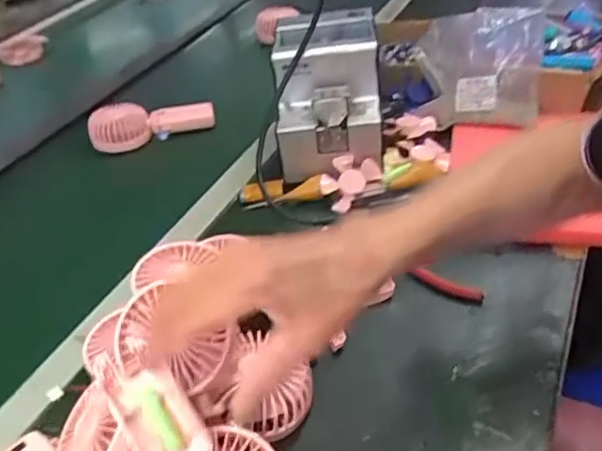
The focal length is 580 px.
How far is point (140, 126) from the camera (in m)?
0.851
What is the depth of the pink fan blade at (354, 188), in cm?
68.8
